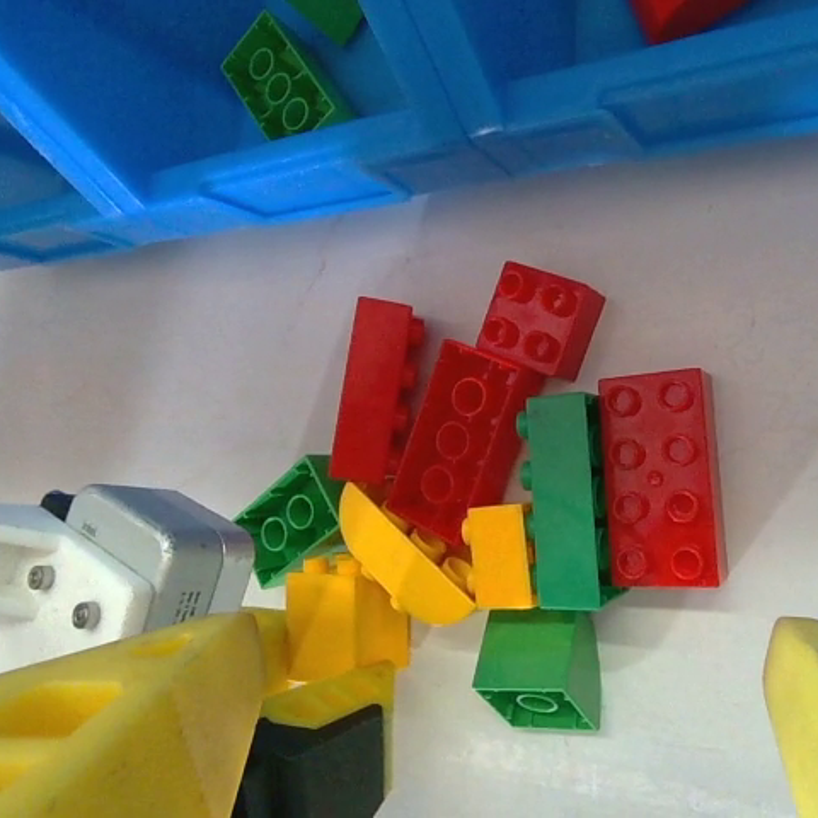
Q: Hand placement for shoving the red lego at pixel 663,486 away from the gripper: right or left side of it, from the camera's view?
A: left
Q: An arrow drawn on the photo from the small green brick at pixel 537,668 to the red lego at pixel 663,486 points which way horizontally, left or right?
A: right
